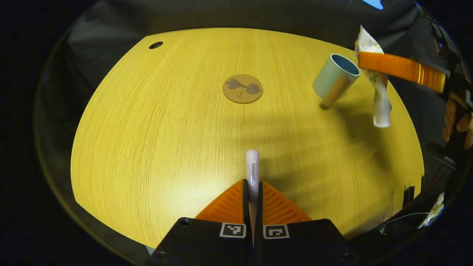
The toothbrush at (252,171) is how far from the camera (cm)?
I'd say 14.1 cm.
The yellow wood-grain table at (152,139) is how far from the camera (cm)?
I'd say 20.9 cm.
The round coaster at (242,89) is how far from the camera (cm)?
I'd say 28.3 cm.
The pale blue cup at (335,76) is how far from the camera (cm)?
I'd say 24.1 cm.
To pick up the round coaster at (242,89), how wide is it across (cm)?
I'd put it at 8.0 cm.
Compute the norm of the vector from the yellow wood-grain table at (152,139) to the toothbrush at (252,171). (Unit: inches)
About 7.3 in, straight-line.
